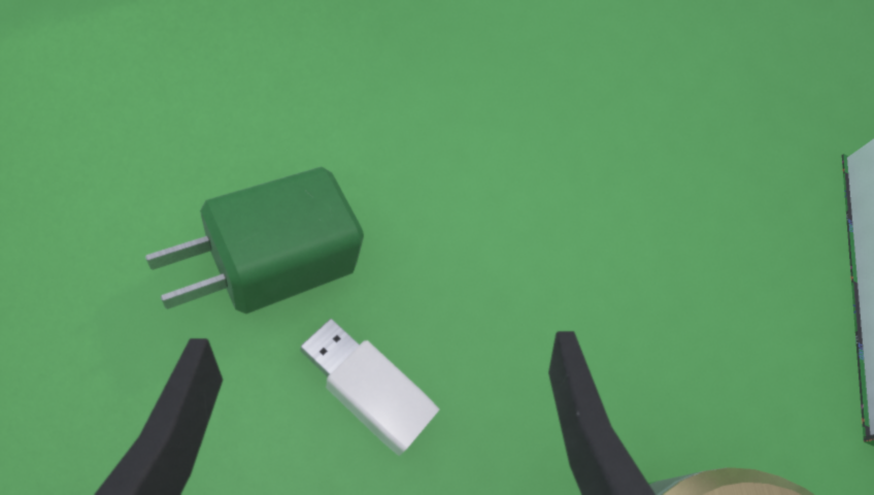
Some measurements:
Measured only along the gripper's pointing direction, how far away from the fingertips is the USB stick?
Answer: 1.1 centimeters.
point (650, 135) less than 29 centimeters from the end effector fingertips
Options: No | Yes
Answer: Yes
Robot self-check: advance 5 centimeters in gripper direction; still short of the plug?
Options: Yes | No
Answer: No
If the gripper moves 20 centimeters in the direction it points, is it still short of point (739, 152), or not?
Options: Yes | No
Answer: No
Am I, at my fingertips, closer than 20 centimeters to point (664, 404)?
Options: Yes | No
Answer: Yes
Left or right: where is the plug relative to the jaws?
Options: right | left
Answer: left
